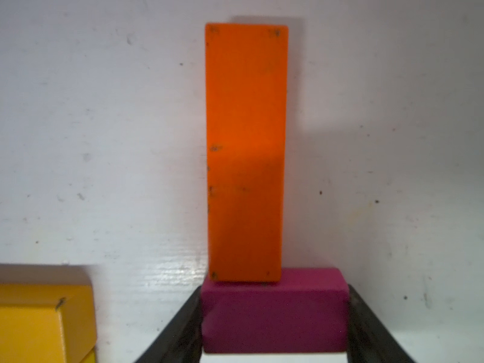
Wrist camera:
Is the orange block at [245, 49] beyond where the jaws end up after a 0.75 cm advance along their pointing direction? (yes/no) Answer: yes
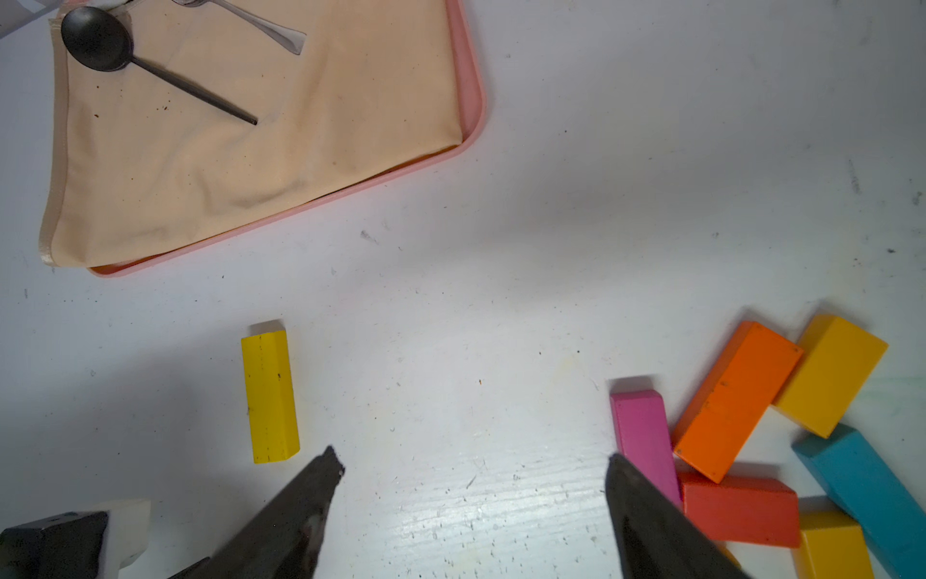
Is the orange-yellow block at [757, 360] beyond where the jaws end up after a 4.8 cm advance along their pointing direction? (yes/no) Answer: yes
